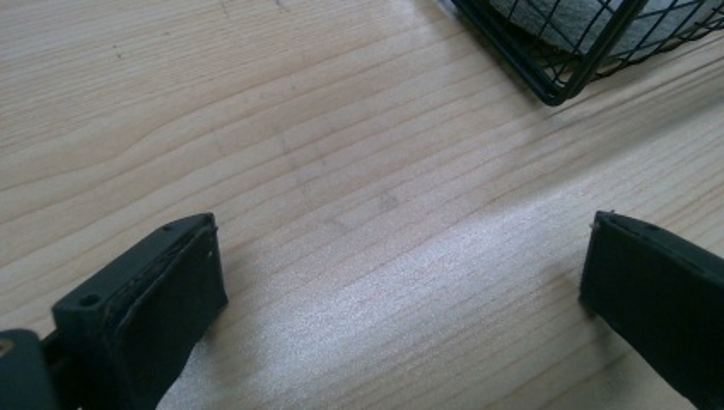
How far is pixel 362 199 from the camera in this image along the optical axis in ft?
0.363

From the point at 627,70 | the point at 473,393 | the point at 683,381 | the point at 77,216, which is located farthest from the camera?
the point at 627,70

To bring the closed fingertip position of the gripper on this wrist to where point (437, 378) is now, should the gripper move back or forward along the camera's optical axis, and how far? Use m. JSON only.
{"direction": "back", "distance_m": 0.025}

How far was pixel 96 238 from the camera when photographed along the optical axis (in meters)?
0.105

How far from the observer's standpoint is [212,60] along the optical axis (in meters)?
0.136

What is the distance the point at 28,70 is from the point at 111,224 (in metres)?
0.078

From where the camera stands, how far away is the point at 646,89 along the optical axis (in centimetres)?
12.7

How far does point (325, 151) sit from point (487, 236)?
5.6cm

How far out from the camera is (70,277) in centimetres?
10.0

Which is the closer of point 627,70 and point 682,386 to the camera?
point 682,386

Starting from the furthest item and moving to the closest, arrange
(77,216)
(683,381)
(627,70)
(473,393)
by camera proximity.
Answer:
1. (627,70)
2. (77,216)
3. (473,393)
4. (683,381)

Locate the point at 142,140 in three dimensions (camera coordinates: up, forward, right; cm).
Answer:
(2.1, 12.0, -7.2)

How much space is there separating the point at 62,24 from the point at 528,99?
18.0cm

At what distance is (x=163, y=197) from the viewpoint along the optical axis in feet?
0.364

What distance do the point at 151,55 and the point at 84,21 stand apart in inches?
1.43

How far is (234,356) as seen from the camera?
9.2 centimetres

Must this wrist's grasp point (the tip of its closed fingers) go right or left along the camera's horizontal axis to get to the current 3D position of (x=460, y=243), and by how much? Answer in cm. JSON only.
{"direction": "right", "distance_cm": 1.8}

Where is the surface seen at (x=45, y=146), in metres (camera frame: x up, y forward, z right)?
(0.019, 0.120, -0.103)

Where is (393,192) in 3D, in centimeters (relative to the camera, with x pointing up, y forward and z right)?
(0.4, 11.2, 0.9)

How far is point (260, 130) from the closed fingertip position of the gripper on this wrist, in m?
0.054

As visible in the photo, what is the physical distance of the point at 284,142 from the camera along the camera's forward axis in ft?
0.393

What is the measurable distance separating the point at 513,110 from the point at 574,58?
3.4 centimetres

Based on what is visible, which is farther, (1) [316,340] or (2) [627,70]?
(2) [627,70]

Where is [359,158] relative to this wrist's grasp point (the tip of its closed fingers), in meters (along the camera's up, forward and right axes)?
(0.022, 0.003, -0.010)

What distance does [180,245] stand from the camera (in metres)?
0.071

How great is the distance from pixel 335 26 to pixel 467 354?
0.407 feet

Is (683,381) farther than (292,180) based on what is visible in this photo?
No
